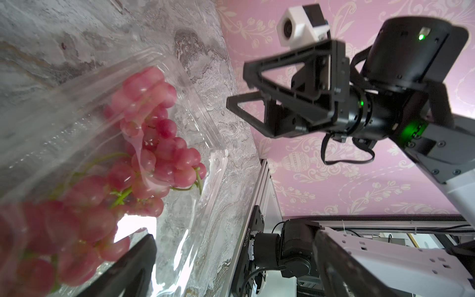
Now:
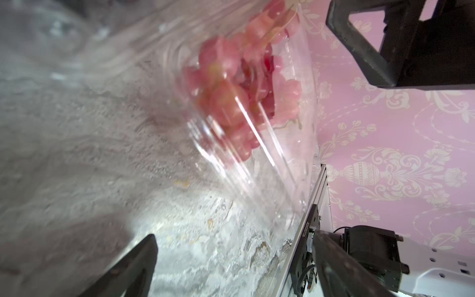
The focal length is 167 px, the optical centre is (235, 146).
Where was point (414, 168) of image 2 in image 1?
[333, 151]
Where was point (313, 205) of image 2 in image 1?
[255, 206]
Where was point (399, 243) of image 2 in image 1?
[320, 232]
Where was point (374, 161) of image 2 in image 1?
[304, 150]
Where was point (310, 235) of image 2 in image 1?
[251, 242]
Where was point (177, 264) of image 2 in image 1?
out of view
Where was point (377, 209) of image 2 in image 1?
[312, 189]
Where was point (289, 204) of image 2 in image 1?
[222, 224]
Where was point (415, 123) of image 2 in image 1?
hidden
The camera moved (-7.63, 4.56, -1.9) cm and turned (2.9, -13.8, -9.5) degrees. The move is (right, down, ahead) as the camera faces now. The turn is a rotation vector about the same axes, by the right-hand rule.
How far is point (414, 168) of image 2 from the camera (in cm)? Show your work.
In image 1: (333, 151)
Lens distortion: small
Corrected for the turn = (333, 151) rotated by (-2.9, 13.8, 9.5) degrees = (394, 185)
Disparity in x = 394 - 414 = -20 px
Pixels from centre = 394 - 235 = 159 px
Depth = (focal length * move right - pixels from centre * move ahead) / disparity = (167 * (-7.63) - 159 * (-1.9)) / (-20) = (-1274.21 - (-302.1)) / (-20) = -972.11 / (-20) = 48.6 cm
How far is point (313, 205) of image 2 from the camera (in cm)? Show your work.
In image 1: (255, 206)
Lens distortion: small
Corrected for the turn = (255, 206) rotated by (-2.9, 13.8, 9.5) degrees = (287, 225)
Disparity in x = 287 - 313 = -26 px
Pixels from centre = 287 - 235 = 52 px
Depth = (focal length * move right - pixels from centre * move ahead) / disparity = (167 * (-7.63) - 52 * (-1.9)) / (-26) = (-1274.21 - (-98.8)) / (-26) = -1175.41 / (-26) = 45.2 cm
